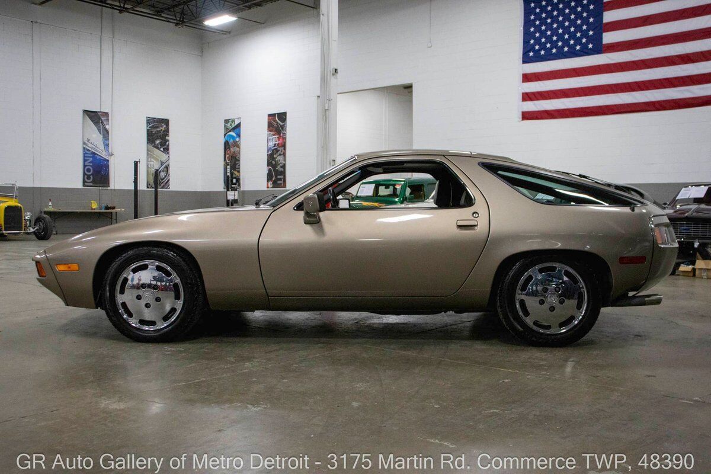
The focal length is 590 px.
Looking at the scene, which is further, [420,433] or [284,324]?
[284,324]

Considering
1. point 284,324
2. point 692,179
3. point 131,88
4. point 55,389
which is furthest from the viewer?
point 131,88

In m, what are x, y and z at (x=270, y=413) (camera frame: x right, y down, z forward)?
(-0.39, 0.81, 2.70)

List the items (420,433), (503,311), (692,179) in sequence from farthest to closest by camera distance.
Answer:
(692,179) > (503,311) > (420,433)

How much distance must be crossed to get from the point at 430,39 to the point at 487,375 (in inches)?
503

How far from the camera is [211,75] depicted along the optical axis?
20.4 meters

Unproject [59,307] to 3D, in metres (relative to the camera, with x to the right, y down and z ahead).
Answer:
(-2.79, 0.66, 5.54)

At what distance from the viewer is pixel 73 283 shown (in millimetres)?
4031

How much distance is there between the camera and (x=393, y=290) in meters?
3.92

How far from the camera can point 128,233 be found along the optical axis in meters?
4.01

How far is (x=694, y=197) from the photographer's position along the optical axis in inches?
349

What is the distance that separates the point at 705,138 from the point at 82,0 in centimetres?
1569

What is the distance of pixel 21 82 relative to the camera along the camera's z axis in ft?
53.6

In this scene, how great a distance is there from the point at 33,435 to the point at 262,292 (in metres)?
1.73

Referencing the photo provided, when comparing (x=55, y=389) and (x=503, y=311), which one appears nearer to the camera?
(x=55, y=389)

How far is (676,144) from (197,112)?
50.0ft

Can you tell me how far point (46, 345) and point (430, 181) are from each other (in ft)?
22.4

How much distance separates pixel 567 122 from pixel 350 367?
1059 centimetres

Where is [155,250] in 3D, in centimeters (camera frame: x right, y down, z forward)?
(-135, 9, 397)

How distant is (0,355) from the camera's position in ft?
12.4

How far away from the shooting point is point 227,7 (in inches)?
697

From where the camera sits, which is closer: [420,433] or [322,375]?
[420,433]

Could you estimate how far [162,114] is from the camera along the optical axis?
19.6m
